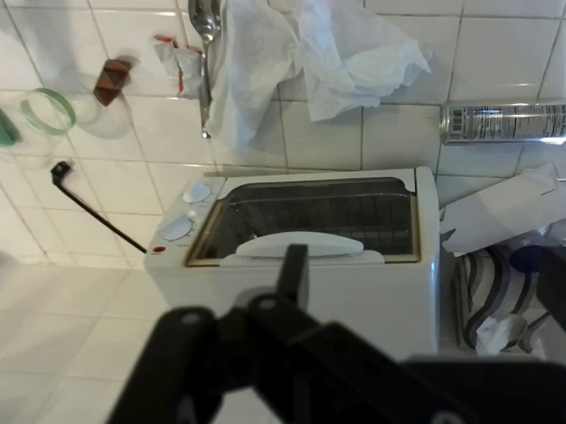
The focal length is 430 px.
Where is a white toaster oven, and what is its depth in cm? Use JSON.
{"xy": [357, 214], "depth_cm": 61.8}
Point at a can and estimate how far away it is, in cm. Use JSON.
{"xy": [496, 122], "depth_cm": 54.4}
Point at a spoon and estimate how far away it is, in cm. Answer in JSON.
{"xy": [213, 24], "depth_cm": 52.0}
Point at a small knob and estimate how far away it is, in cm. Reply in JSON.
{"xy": [174, 231], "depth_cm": 56.3}
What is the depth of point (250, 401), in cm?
64.8
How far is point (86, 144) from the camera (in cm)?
67.0
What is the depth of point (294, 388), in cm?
9.8
